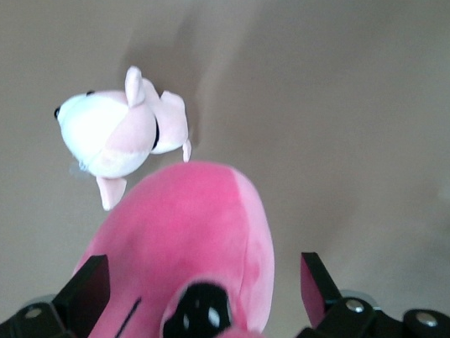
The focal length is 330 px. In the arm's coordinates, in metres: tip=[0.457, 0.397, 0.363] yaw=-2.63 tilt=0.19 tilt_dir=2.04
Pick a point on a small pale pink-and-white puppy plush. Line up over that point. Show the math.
Small pale pink-and-white puppy plush: at (111, 129)
Where the gripper would land: (207, 225)
Error right in the image: about -0.113 m
Error up in the image: about 0.012 m
Image right, in the arm's axes = (cos(yaw), sin(yaw)) = (cos(-2.63), sin(-2.63)) = (-0.872, -0.490)
Image up, in the arm's axes = (-sin(yaw), cos(yaw)) = (0.490, -0.872)
Move = error right * image right + error up * image up = -0.113 * (-0.872, -0.490) + 0.012 * (0.490, -0.872) = (0.104, 0.045) m
New position = tip + move = (0.457, 0.397) + (0.104, 0.045) = (0.561, 0.442) m
Distance to move = sqrt(0.104^2 + 0.045^2) = 0.113 m
Lined up before the move (within 0.02 m)? 0.113 >= 0.02, so no
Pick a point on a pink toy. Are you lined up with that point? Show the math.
Pink toy: at (185, 243)
Where the gripper would land: (207, 225)
Error right in the image: about -0.013 m
Error up in the image: about -0.007 m
Image right, in the arm's axes = (cos(yaw), sin(yaw)) = (cos(-2.63), sin(-2.63)) = (-0.872, -0.490)
Image up, in the arm's axes = (-sin(yaw), cos(yaw)) = (0.490, -0.872)
Move = error right * image right + error up * image up = -0.013 * (-0.872, -0.490) + (-0.007) * (0.490, -0.872) = (0.008, 0.012) m
New position = tip + move = (0.457, 0.397) + (0.008, 0.012) = (0.465, 0.409) m
Distance to move = sqrt(0.008^2 + 0.012^2) = 0.014 m
Lined up (within 0.02 m)? 0.014 < 0.02, so yes
